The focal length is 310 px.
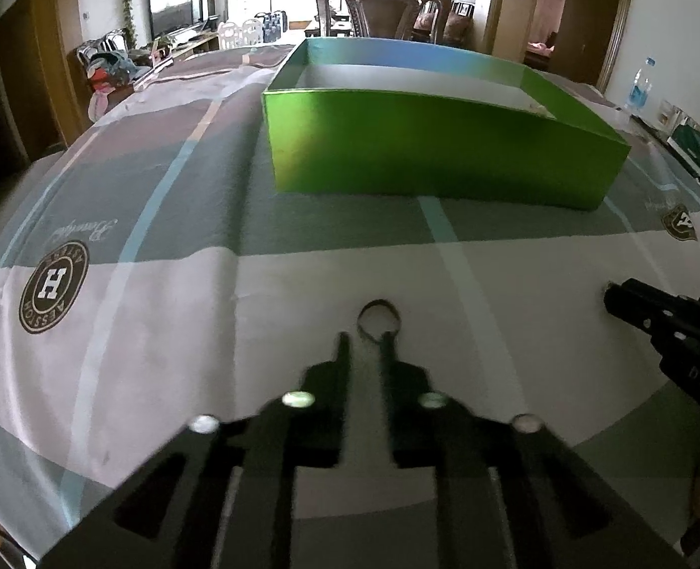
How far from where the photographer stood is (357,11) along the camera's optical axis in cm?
71.0

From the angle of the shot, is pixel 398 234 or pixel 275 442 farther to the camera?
pixel 398 234

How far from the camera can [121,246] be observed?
167 millimetres

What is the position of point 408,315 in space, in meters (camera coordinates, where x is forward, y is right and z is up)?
(0.147, 0.028, -0.015)

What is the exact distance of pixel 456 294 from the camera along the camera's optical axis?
0.507ft

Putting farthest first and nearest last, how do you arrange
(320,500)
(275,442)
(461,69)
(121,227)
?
(461,69) > (121,227) > (320,500) > (275,442)

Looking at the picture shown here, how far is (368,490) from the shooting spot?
3.91 inches

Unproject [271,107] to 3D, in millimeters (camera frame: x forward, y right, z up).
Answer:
(145, -45, 96)

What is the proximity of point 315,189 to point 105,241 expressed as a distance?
0.161 metres

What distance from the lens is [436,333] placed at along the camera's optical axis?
0.141 meters

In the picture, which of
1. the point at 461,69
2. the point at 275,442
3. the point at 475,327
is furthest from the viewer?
the point at 461,69

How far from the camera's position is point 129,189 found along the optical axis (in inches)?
8.04

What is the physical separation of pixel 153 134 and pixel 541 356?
1.325 ft

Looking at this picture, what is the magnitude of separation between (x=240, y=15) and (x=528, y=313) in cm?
621.0

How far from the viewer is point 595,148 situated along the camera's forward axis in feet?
0.510

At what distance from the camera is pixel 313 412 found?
78mm

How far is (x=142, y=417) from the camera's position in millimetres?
108

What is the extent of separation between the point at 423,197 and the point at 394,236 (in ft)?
0.151

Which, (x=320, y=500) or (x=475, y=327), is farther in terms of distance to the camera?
(x=475, y=327)

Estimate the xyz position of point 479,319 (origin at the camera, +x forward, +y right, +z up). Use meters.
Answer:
(0.146, 0.065, -0.018)

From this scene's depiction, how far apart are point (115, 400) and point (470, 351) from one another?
0.175 metres

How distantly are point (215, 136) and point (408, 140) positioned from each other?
192mm

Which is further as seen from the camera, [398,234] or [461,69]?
[461,69]
